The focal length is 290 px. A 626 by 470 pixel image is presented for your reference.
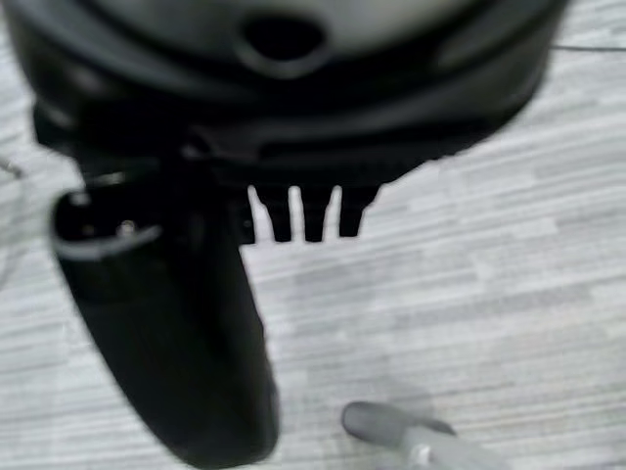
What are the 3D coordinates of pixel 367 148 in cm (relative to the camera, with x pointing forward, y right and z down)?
(5.5, 1.0, -1.8)

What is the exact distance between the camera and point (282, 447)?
57.2 cm

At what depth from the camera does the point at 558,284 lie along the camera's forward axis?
557mm

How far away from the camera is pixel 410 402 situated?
54.8 centimetres

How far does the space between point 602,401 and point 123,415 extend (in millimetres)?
911

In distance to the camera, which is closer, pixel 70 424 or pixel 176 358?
pixel 176 358

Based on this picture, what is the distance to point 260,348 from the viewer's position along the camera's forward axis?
0.218ft

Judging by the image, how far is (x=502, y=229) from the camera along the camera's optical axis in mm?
603

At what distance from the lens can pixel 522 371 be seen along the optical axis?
1.738 feet

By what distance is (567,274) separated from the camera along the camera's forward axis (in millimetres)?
559

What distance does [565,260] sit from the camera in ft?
1.86

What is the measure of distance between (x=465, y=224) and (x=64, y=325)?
995mm

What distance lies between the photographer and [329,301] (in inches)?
24.53

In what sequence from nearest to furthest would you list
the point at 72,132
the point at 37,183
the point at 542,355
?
the point at 72,132 → the point at 542,355 → the point at 37,183

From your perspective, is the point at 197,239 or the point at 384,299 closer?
the point at 197,239

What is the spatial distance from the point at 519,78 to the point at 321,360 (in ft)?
1.96

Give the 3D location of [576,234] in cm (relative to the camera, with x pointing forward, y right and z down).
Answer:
(57.6, 50.8, -2.1)

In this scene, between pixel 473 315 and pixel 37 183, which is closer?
pixel 473 315

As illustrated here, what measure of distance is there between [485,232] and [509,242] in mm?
45

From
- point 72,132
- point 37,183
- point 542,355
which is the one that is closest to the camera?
point 72,132

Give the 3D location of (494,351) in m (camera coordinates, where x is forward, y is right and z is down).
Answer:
(0.546, 0.332, 0.192)

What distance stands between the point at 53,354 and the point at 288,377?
0.62 m

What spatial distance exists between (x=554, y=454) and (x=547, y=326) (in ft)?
0.68
